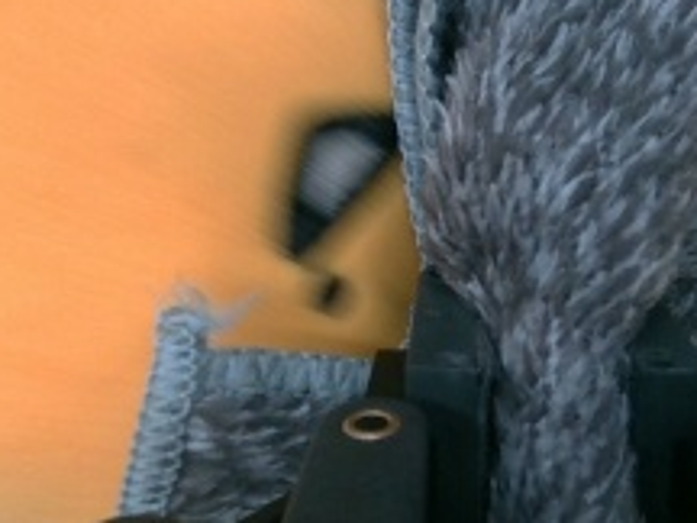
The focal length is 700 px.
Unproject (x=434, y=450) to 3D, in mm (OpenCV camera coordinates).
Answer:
(9, 20, 73)

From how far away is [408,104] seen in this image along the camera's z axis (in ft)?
0.302

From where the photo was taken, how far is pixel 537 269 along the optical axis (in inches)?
3.02

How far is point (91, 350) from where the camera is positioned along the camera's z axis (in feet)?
0.301

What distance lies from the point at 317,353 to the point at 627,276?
42 millimetres

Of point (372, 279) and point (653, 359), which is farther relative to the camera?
point (372, 279)

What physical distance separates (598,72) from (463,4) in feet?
0.068

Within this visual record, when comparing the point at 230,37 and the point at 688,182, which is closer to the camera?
the point at 688,182

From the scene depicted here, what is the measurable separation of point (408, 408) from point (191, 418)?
0.031 meters

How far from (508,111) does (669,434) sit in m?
0.040

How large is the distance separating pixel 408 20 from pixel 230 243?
0.037 m

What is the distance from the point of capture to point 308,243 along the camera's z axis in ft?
0.311

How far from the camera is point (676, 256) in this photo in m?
0.076

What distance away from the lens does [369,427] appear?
0.074 m

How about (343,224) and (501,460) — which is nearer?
(501,460)

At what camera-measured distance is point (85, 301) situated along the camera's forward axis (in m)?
0.091

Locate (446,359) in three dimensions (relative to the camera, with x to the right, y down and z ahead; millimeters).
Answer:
(11, 11, 76)

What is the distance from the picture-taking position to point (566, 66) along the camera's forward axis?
77mm

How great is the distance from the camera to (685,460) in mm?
69

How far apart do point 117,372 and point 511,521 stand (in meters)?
0.051

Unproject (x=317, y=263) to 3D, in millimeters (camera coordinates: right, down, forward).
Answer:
(-4, 0, 96)
